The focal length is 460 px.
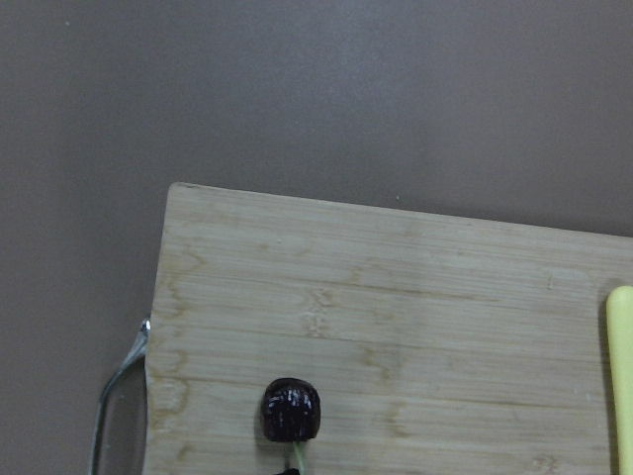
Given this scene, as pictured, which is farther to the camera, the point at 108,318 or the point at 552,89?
the point at 552,89

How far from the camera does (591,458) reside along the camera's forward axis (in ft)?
0.72

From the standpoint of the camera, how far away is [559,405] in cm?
21.9

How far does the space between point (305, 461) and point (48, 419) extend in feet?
0.38

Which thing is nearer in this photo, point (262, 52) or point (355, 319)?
point (355, 319)

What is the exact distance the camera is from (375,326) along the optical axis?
8.37 inches

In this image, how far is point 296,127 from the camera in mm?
235

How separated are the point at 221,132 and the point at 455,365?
161 mm

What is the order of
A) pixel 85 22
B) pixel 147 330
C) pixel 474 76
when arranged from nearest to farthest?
pixel 147 330, pixel 85 22, pixel 474 76

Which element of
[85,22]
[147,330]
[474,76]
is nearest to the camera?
[147,330]

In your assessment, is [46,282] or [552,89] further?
[552,89]

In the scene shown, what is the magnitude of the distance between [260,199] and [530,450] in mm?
174

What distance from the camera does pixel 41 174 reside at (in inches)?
8.50

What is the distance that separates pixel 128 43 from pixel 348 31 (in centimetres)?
11.3

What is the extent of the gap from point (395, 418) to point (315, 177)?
121 millimetres

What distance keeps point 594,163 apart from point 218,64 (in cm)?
21.2

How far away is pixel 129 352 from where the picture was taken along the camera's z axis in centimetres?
20.5

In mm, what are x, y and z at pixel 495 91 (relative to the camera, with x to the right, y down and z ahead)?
(98, -80, 252)

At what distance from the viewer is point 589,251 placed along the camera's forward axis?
0.23m

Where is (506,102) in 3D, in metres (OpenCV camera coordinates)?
(0.104, -0.074, 0.252)

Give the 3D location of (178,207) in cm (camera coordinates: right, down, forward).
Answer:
(-6.3, -1.3, 20.7)

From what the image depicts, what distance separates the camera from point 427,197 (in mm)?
240

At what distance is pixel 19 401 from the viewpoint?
204 mm
